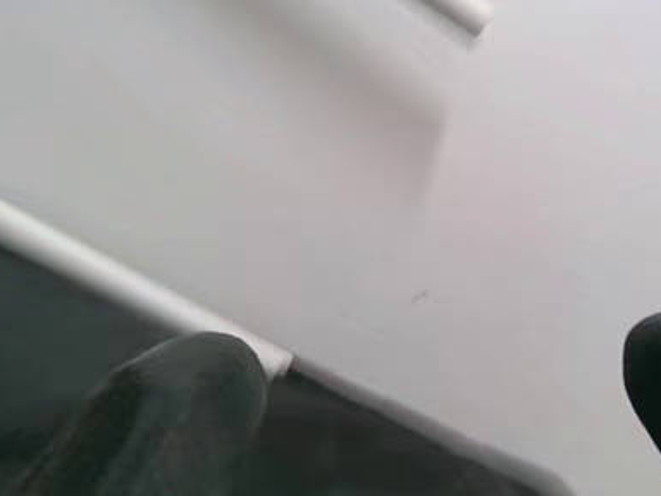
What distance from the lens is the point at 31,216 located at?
52.8 cm

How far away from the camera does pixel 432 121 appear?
0.551 meters

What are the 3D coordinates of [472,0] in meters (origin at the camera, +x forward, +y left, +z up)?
(0.491, -0.100, 0.173)

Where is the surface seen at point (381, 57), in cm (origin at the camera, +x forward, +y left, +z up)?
(53.9, -4.0, 14.5)

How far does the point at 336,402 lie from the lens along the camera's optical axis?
558 millimetres

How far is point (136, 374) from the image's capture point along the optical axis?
0.259ft

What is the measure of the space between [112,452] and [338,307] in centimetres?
49.3

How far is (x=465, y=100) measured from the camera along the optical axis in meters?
0.550

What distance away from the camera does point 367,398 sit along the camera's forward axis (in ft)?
1.842

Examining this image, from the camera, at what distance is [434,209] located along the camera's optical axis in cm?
56.4

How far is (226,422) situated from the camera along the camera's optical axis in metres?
0.084

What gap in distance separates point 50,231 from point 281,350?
0.625ft

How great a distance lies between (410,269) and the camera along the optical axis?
0.566 metres

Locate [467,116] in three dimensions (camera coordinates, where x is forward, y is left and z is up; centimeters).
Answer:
(55.2, -10.9, 10.4)

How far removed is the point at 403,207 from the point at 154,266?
199 millimetres
